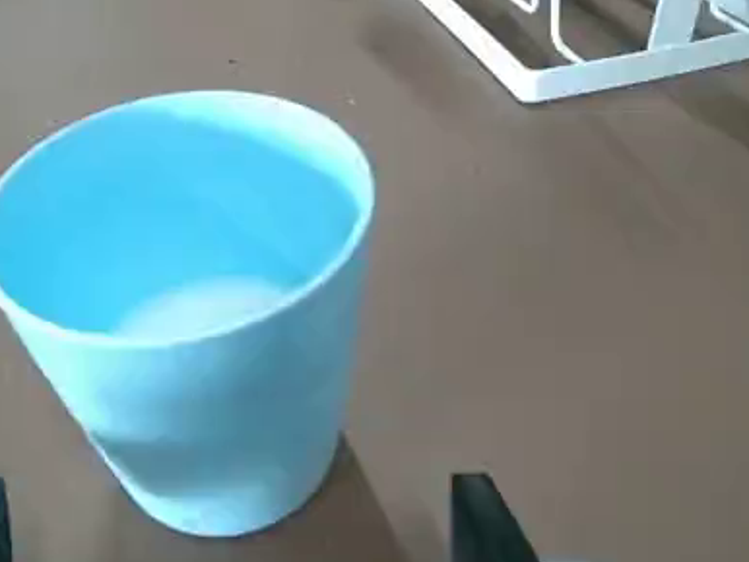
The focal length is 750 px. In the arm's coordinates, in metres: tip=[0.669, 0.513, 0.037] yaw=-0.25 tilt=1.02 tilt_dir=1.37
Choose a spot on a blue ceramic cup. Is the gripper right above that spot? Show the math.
Blue ceramic cup: pixel (181, 299)
Spot straight below the gripper: (236, 479)
Offset right in the image: about -0.016 m
Offset up in the image: about 0.050 m
Image right, in the arm's axes = (cos(yaw), sin(yaw)) = (cos(-0.25), sin(-0.25)) = (0.969, -0.247)
Image up, in the arm's axes = (-sin(yaw), cos(yaw)) = (0.247, 0.969)
Move = offset right * image right + offset up * image up = -0.016 * (0.969, -0.247) + 0.050 * (0.247, 0.969) = (-0.003, 0.052) m
New position = tip + move = (0.669, 0.513) + (-0.003, 0.052) = (0.666, 0.565) m
Length of the move = sqrt((-0.003)^2 + 0.052^2) = 0.052 m
Lined up (within 0.02 m)? 0.052 >= 0.02, so no
